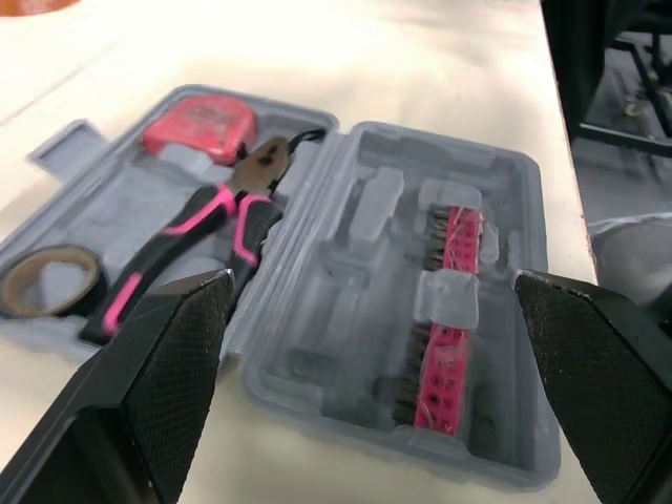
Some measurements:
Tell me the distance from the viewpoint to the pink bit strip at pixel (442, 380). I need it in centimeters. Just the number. 16
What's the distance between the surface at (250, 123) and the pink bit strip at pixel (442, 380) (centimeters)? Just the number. 19
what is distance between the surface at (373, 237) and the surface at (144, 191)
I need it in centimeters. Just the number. 13
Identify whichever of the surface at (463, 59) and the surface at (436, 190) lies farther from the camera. surface at (463, 59)
